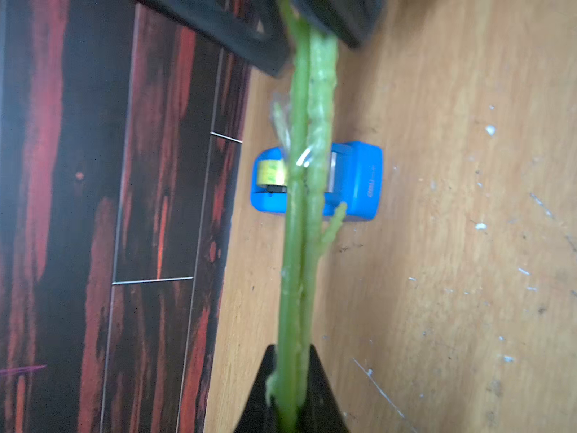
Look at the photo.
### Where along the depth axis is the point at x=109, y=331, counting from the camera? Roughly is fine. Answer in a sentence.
The distance between the lens and the point at x=109, y=331 is 13 in.

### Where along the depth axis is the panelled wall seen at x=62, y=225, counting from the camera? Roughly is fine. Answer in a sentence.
The distance between the lens and the panelled wall seen at x=62, y=225 is 11 in.

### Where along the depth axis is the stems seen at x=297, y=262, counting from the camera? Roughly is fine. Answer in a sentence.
The distance between the lens and the stems seen at x=297, y=262 is 3 in.

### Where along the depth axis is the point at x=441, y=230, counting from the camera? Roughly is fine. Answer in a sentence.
The distance between the lens and the point at x=441, y=230 is 6 in.

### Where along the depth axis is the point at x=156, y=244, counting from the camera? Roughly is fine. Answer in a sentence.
The distance between the lens and the point at x=156, y=244 is 14 in.

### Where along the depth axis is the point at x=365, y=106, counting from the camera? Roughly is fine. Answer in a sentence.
The distance between the lens and the point at x=365, y=106 is 7 in.

